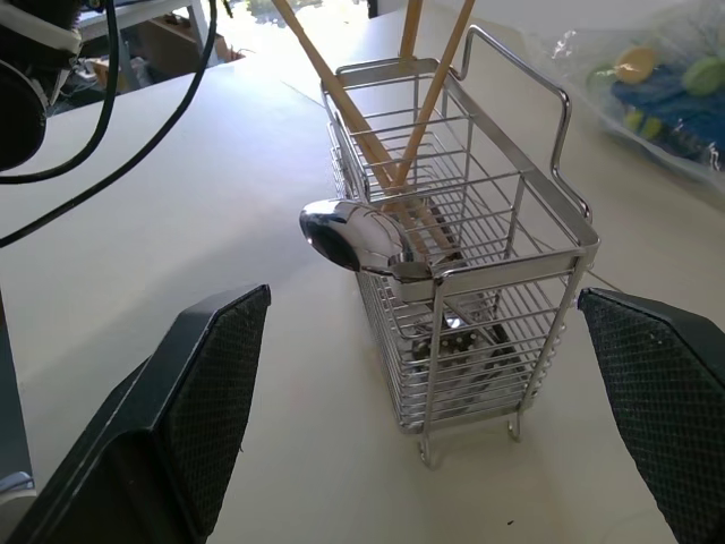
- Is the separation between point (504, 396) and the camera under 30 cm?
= Yes.
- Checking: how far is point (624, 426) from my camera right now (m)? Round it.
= 0.08
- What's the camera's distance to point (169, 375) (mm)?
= 63
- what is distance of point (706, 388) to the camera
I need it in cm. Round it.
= 6
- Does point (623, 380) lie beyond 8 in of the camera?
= No.
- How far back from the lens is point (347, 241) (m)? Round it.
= 0.17
